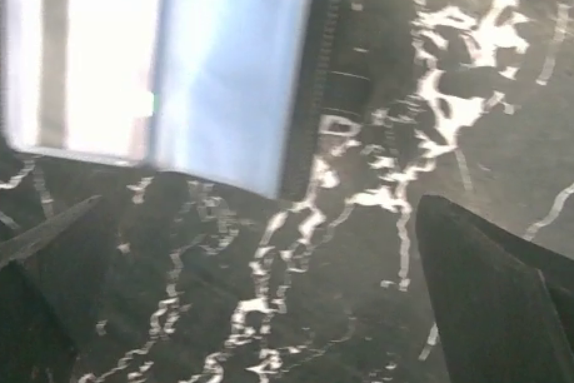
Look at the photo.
- What distance separates the card holder at (284, 149) from the camera, in centimeters?
= 23.9
- Check whether the end effector's approach axis comes within 3 centimetres of the card holder at (284, 149). Reply YES or NO.
= NO.
